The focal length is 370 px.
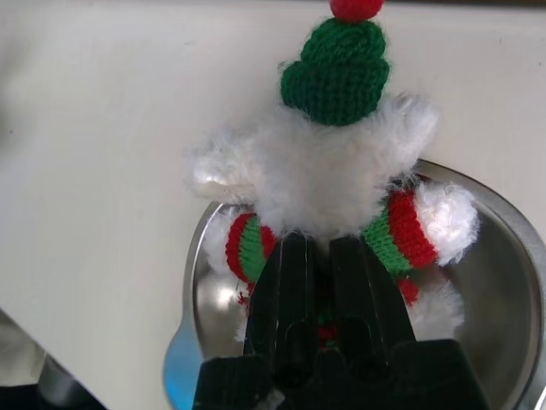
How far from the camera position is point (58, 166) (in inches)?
10.44

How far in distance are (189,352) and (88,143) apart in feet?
0.567

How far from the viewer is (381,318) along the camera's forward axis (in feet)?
0.229

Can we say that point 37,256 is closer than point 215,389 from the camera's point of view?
No

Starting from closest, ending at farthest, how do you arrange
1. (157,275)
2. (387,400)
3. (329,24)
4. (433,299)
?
(387,400), (329,24), (433,299), (157,275)

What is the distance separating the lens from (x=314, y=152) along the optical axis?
0.105 metres

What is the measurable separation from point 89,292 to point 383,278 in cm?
19.4

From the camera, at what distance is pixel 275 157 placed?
0.109 m

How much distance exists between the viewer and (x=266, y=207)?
11.2 centimetres

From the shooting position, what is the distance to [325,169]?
0.341 ft

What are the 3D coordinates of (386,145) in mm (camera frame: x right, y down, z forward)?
(32, -17, 105)

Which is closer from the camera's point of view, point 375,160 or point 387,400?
point 387,400

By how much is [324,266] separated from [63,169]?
23.5cm

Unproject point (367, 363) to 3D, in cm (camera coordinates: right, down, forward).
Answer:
(1.6, 2.7, 6.3)

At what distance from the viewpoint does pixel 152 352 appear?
0.185 meters

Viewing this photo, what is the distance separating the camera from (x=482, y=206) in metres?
0.126

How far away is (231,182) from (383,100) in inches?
2.10

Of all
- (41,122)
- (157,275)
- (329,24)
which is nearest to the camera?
(329,24)

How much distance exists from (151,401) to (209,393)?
14.0cm

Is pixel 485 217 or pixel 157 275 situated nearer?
pixel 485 217

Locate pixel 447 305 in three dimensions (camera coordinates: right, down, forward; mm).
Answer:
(64, 37, 134)

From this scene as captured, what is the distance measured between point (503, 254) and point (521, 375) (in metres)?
0.038

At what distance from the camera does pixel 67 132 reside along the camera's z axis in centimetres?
27.2
